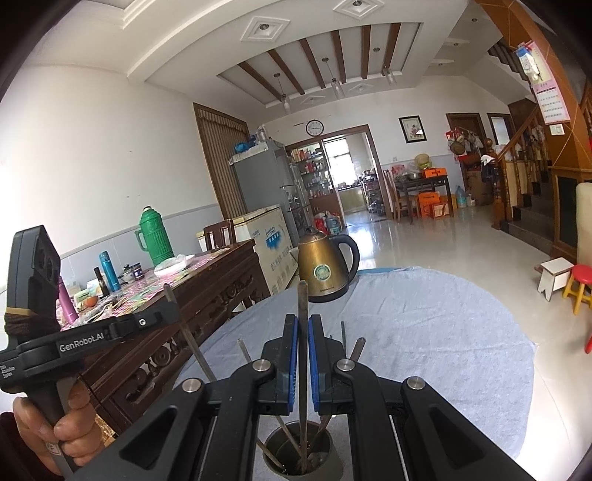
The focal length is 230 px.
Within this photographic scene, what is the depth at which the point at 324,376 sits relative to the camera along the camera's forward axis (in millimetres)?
78

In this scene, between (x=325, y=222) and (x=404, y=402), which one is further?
(x=325, y=222)

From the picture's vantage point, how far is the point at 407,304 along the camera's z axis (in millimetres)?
555

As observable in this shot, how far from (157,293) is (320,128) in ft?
15.15

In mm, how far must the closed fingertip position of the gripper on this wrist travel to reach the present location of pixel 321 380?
53

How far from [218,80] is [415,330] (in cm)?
320.2

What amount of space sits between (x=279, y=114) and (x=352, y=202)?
98.57 inches

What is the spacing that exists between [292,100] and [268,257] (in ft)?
10.52

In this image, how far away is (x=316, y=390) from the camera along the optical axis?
74mm

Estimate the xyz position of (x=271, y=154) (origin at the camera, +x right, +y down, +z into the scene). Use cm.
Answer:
(-38.8, -144.4, 283.1)

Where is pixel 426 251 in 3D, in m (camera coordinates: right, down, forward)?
(1.460, -0.108, 2.352)

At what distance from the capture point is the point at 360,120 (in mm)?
3878

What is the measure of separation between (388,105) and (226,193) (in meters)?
3.70

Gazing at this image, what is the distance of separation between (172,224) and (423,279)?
6.498 feet

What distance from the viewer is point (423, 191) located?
3791mm

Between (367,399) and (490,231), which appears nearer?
(367,399)

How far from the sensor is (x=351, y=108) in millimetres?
3808

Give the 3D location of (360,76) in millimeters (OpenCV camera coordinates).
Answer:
(1062, -3263, 2927)

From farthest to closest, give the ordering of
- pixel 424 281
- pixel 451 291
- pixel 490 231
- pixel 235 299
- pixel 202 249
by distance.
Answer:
1. pixel 490 231
2. pixel 202 249
3. pixel 235 299
4. pixel 424 281
5. pixel 451 291

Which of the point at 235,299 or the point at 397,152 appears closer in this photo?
the point at 235,299

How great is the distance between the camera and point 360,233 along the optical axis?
391.3 cm

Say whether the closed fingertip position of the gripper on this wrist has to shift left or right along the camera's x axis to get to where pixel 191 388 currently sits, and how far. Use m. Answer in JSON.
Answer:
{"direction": "left", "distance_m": 0.040}

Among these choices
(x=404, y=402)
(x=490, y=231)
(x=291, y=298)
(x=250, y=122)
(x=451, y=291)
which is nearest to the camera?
(x=404, y=402)

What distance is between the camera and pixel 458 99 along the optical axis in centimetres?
303.5

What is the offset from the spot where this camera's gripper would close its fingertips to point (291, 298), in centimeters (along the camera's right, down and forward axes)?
(-3.1, 9.7, 68.7)

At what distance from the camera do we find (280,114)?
4.01 m

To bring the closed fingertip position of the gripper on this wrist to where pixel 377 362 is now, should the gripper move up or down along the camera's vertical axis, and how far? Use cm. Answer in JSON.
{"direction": "down", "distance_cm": 16.6}
